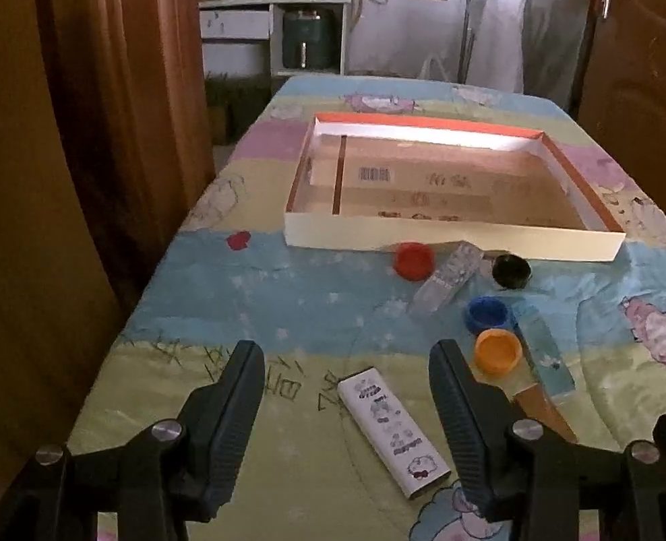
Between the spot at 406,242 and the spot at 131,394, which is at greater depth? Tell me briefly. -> the spot at 406,242
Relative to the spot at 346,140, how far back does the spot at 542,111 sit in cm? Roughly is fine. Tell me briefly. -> Estimated 16cm.
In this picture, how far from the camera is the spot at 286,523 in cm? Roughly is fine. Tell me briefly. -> Estimated at 17cm.
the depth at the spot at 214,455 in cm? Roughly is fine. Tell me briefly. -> Somewhere near 7cm.
